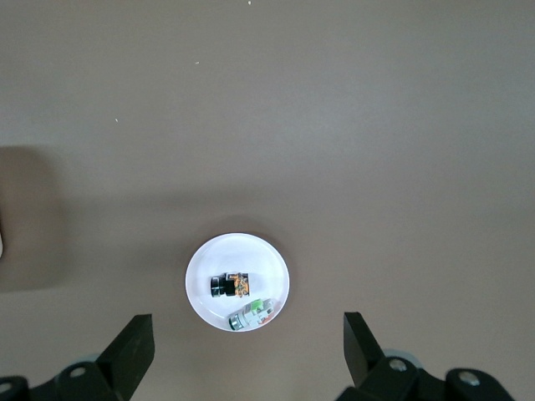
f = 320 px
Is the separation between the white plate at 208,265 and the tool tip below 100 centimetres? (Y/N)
Y
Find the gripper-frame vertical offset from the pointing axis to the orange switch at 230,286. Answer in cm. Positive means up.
-13.3
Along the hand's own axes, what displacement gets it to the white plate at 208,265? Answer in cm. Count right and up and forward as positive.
(-9.5, -10.2, 40.9)
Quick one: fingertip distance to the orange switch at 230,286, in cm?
41.1
